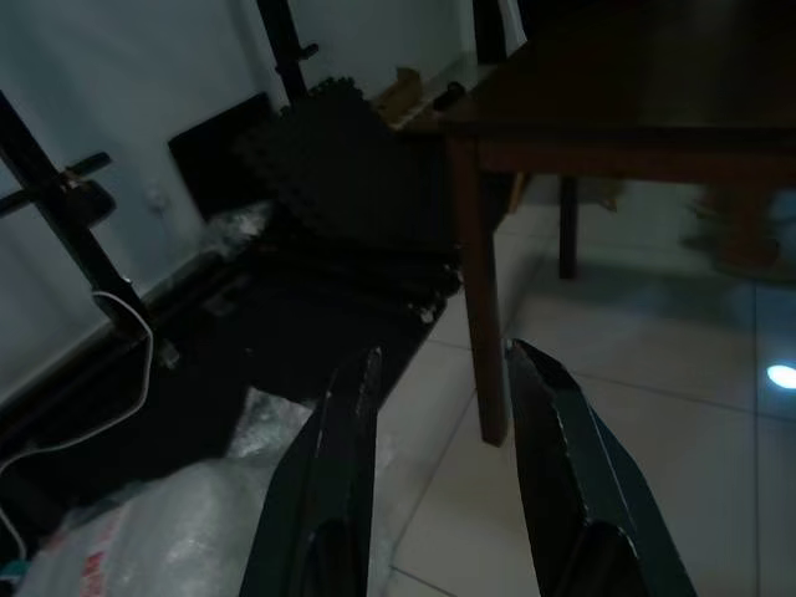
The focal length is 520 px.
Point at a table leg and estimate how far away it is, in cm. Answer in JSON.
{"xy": [463, 152], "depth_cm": 69.9}
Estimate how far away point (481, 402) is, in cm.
100.9
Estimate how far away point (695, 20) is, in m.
0.86
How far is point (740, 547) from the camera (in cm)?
87.0
